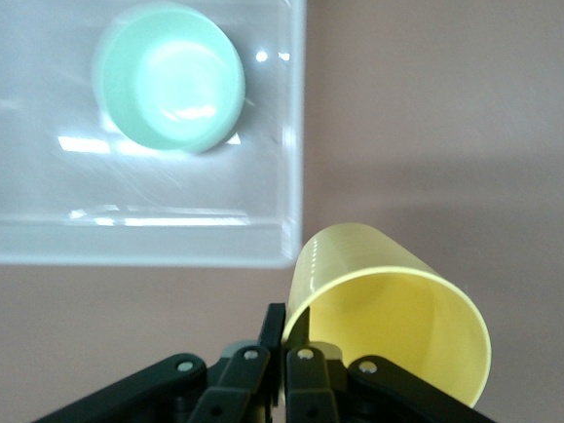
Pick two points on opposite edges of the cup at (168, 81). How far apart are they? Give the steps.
Actual size ≈ 12.5 cm
Endpoints: (164, 150), (174, 4)
Size in the image = √((174 − 164)² + (150 − 4)²) = 146 px
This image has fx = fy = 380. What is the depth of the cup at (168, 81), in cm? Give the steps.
Depth = focal length × actual size ÷ size in the image = 380 × 12.5 ÷ 146 = 32.5 cm
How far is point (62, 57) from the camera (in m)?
0.343
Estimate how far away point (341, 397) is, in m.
0.108
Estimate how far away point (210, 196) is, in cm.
36.4
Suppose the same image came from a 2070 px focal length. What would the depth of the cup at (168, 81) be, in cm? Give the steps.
Depth = focal length × actual size ÷ size in the image = 2070 × 12.5 ÷ 146 = 177.2 cm
